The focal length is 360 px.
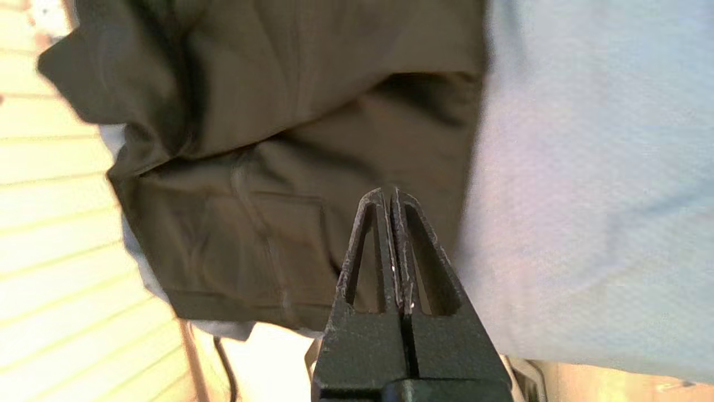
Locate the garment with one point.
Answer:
(267,167)

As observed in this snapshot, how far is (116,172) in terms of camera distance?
46.7 cm

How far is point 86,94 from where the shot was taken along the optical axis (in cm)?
50.2
